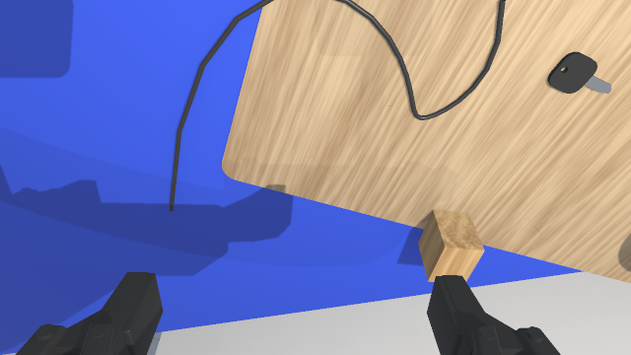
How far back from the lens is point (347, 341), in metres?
0.709 metres

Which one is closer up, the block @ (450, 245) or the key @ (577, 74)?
the key

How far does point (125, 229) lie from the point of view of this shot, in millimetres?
345 millimetres

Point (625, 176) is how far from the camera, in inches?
12.2 inches

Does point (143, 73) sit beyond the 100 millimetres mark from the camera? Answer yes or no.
yes

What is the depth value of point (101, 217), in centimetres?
33.6 centimetres

